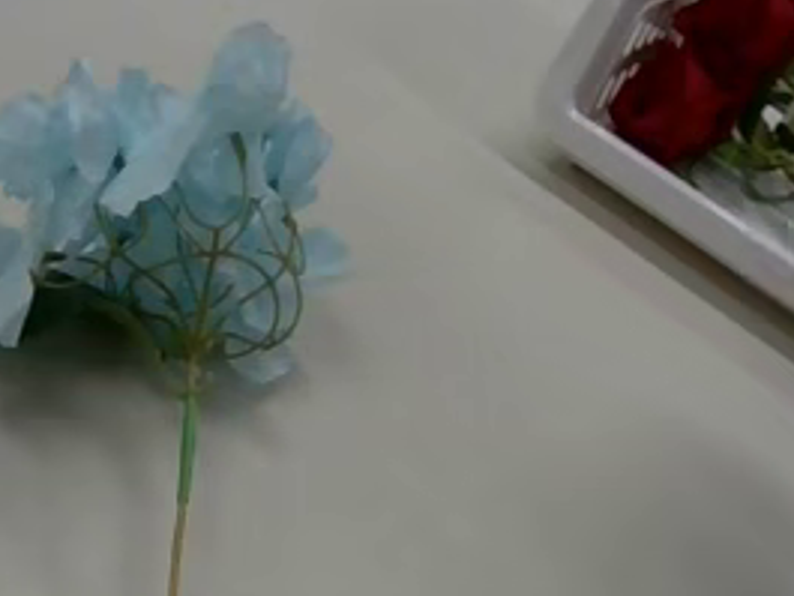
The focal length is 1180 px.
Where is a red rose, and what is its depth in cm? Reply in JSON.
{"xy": [669, 109], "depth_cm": 72.3}
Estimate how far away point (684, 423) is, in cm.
56.2
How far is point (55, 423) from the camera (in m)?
0.40
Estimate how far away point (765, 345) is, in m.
0.66
